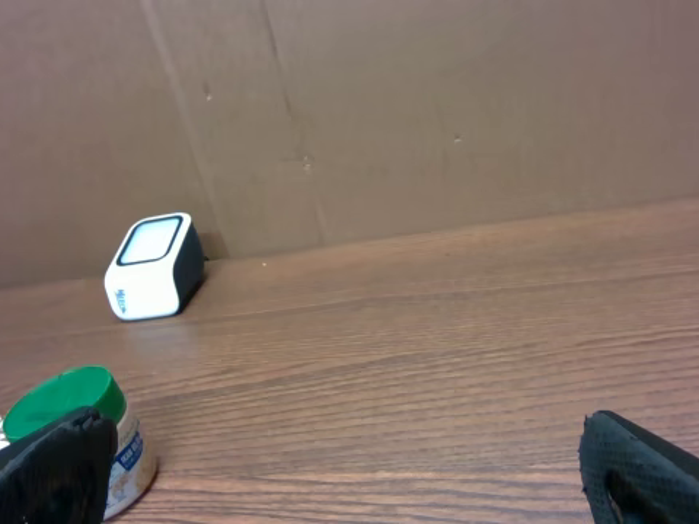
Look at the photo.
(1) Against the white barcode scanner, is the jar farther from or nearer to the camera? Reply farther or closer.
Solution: Closer.
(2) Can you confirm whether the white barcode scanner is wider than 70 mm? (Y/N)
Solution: Y.
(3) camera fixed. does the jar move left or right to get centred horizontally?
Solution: Right.
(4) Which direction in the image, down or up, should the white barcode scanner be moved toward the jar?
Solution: Down.
